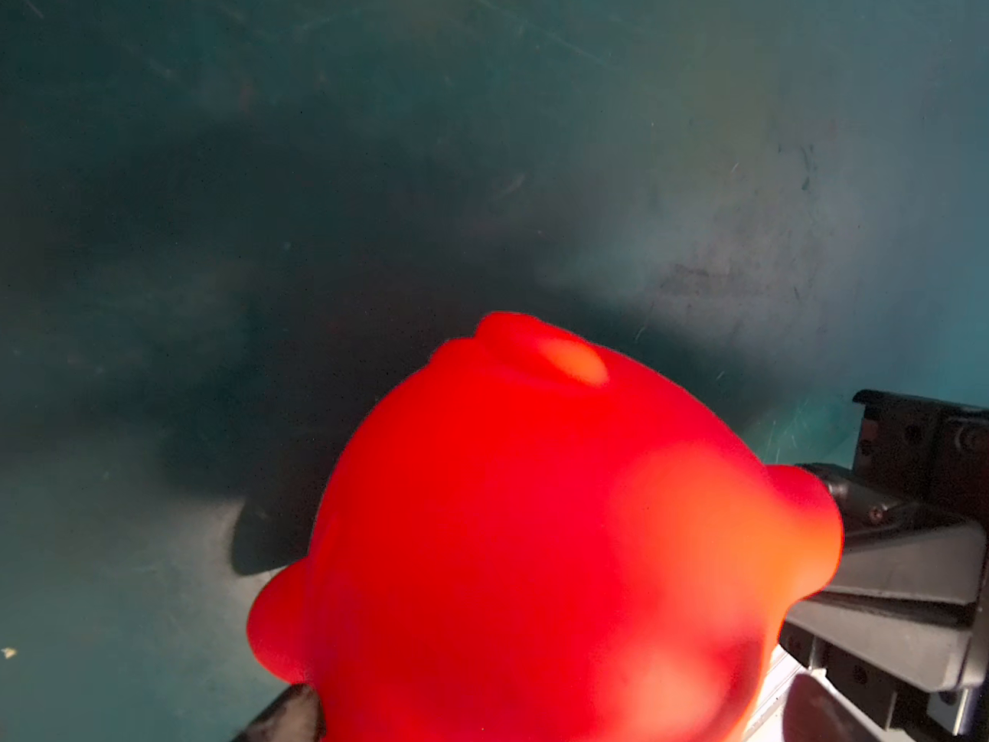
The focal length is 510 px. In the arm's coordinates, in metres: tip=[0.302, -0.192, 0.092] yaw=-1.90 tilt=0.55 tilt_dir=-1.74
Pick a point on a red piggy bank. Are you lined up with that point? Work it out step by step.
Red piggy bank: at (525, 615)
Going straight down, the gripper lands at: (551, 666)
Error right in the picture ~ -0.006 m
Error up in the picture ~ 0.015 m
Picture right, in the arm's axes = (cos(yaw), sin(yaw)) = (cos(-1.90), sin(-1.90)) = (-0.323, -0.946)
Picture up, in the arm's axes = (-sin(yaw), cos(yaw)) = (0.946, -0.323)
Move = error right * picture right + error up * picture up = -0.006 * (-0.323, -0.946) + 0.015 * (0.946, -0.323) = (0.016, 0.001) m
Target = tip + move = (0.302, -0.192) + (0.016, 0.001) = (0.318, -0.191) m
Length of the move = sqrt(0.016**2 + 0.001**2) = 0.016 m
Lined up (within 0.02 m)? 0.016 < 0.02, so yes
